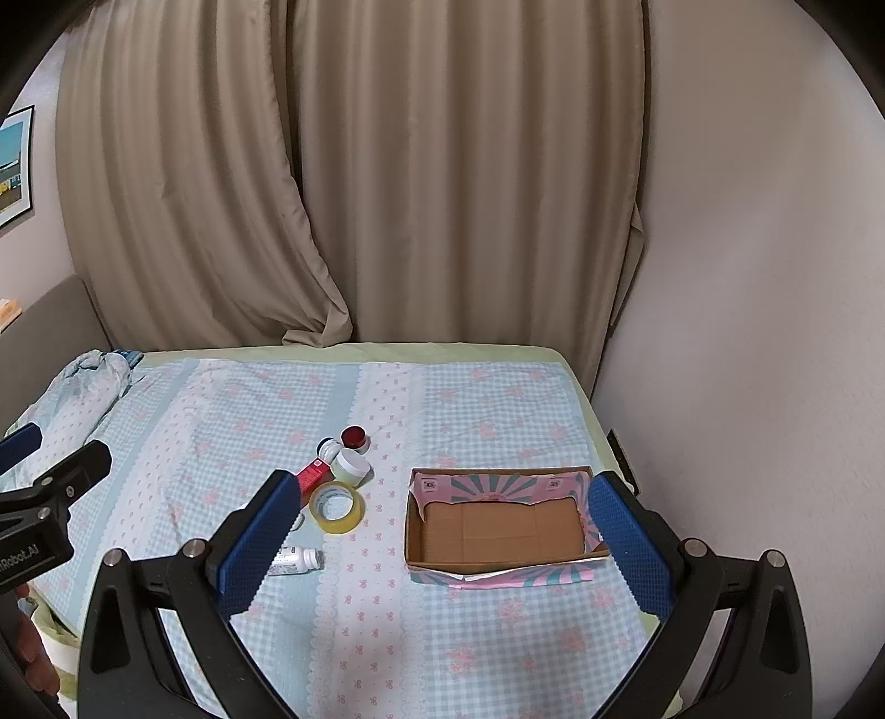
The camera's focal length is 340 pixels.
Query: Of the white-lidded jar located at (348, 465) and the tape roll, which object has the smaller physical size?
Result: white-lidded jar
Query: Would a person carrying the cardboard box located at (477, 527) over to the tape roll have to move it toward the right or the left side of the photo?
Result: left
